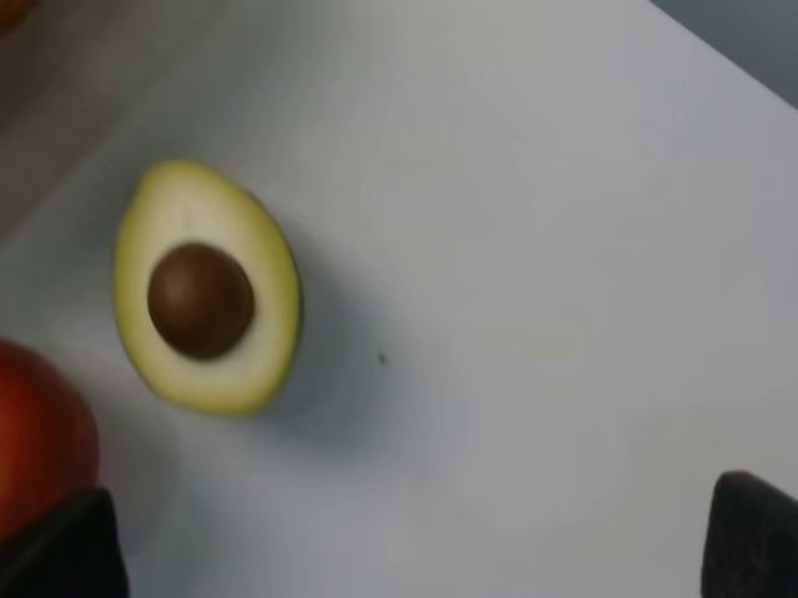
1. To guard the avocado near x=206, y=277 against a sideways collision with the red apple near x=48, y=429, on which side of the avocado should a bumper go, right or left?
left
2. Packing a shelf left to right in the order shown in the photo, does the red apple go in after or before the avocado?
before
